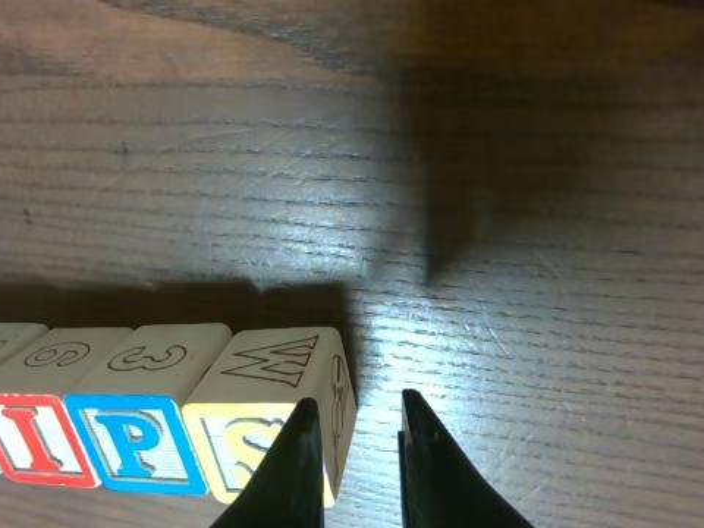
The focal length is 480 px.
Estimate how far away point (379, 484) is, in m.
0.141
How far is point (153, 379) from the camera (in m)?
0.108
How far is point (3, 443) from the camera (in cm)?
11.9
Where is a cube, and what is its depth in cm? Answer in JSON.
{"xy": [122, 402], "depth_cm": 10.5}
